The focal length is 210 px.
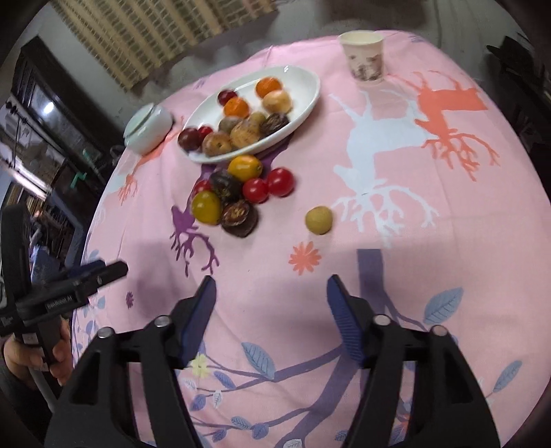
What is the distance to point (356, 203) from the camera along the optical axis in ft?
0.663

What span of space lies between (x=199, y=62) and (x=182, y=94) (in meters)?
0.525

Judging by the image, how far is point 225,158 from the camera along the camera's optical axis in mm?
255

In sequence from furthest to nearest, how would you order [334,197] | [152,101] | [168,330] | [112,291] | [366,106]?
1. [152,101]
2. [112,291]
3. [366,106]
4. [334,197]
5. [168,330]

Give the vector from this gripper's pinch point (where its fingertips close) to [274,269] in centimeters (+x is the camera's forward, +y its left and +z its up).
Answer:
(7.8, 0.0, -0.8)

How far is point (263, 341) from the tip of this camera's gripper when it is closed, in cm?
9.0

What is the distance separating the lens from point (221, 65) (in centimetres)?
82.1

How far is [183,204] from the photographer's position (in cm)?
30.0

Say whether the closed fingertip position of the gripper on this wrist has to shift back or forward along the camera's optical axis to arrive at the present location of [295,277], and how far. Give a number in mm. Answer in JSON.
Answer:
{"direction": "forward", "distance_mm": 67}

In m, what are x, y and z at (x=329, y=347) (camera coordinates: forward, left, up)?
(0.158, -0.049, -0.106)

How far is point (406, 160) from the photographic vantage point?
192 mm

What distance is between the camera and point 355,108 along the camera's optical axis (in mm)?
249

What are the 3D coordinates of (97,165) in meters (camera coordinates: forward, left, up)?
(1.177, 1.374, 0.466)

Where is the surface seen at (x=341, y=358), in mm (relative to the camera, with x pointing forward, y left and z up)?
(150, -59, -115)

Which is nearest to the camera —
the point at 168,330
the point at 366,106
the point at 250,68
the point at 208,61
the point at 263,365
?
the point at 168,330

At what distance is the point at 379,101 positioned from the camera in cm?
23.7

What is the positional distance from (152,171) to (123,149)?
3.313 feet

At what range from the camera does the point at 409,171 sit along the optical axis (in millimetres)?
187

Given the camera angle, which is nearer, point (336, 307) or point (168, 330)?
point (168, 330)

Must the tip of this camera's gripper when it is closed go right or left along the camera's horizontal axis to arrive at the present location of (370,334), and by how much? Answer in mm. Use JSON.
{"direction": "right", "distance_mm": 37}

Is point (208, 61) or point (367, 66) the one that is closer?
point (367, 66)

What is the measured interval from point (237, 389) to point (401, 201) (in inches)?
9.86

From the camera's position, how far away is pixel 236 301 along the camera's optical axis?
20.7 centimetres

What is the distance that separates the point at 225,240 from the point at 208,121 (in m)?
0.264

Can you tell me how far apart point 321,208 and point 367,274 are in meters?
0.074

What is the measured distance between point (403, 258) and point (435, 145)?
14.2 centimetres

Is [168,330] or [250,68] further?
[250,68]
